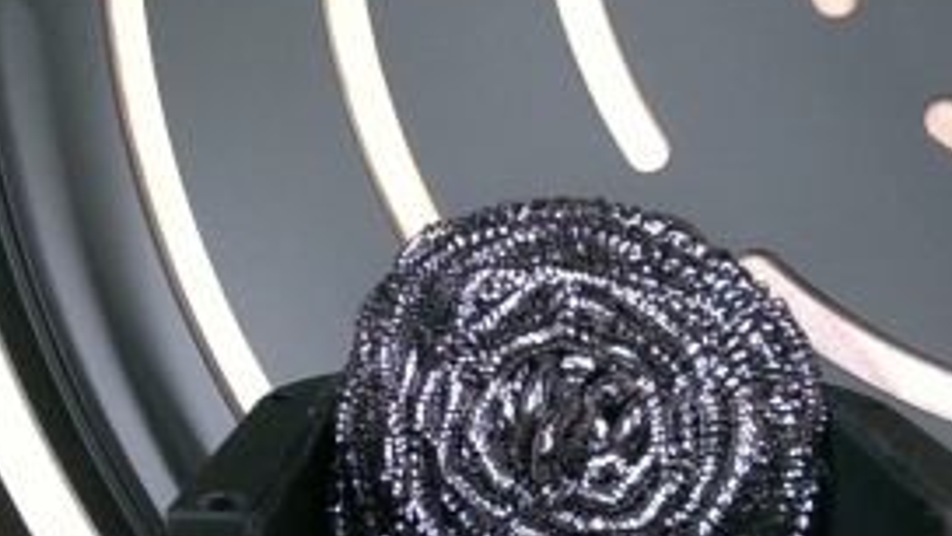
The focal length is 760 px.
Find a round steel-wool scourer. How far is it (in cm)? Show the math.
Position in the image: (579, 422)
Endpoints: (336, 435), (817, 475)
Size in the image = sqrt((817 - 336)**2 + (475 - 435)**2) = 483 px
Real size ~ 4.8 cm
Depth = focal length * real size / size in the image = 760 * 4.8 / 483 = 7.6 cm
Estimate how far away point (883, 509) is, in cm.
7.0
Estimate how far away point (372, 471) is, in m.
0.074
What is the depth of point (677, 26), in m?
0.128
